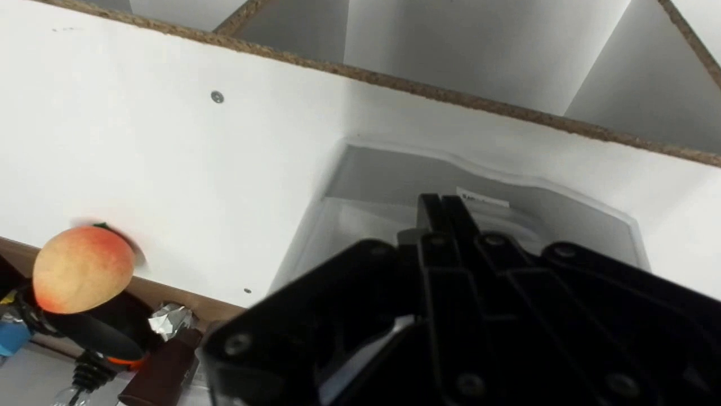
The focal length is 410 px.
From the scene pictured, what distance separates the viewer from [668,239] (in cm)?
23.8

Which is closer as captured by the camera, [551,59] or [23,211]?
[23,211]

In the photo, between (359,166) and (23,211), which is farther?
(23,211)

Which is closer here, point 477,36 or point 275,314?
point 275,314

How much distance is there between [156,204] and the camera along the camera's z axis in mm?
337

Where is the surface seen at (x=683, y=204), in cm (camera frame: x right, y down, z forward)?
(17.0, 0.0, 21.9)

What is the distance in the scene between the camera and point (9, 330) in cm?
80.6

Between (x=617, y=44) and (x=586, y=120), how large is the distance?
7.9 centimetres

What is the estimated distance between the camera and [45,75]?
0.264m

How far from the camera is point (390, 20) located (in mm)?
492

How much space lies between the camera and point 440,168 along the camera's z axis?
22.9 cm

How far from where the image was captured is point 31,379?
2.847ft

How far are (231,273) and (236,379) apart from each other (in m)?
0.331

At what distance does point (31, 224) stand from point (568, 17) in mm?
601

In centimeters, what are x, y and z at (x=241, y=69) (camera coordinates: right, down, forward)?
(-6.6, -7.4, 22.6)

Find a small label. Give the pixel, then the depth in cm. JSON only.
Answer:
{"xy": [482, 199], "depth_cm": 21.9}

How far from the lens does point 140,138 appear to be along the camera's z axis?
285 mm

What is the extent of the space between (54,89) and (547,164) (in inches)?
12.20
